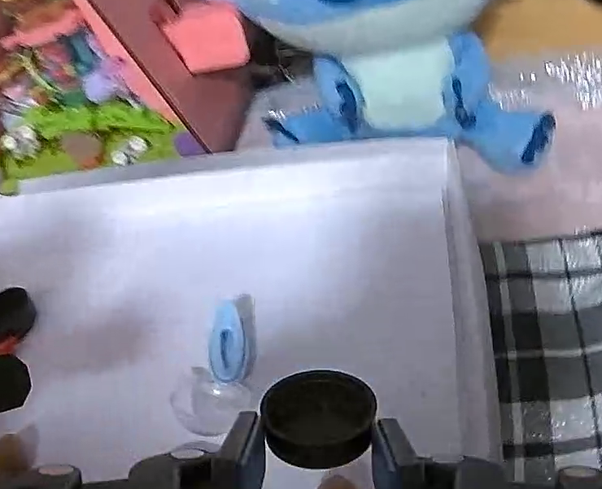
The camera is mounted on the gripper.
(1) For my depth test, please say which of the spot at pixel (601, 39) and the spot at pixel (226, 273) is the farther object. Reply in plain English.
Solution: The more distant is the spot at pixel (601, 39).
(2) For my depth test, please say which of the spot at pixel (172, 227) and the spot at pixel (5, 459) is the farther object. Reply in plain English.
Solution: The more distant is the spot at pixel (172, 227).
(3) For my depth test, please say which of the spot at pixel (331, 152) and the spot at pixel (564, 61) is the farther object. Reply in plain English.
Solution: The more distant is the spot at pixel (564, 61).
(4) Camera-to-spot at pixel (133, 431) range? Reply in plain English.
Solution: Roughly 23.1 cm.
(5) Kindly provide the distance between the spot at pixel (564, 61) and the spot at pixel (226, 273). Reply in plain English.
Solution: approx 25.9 cm
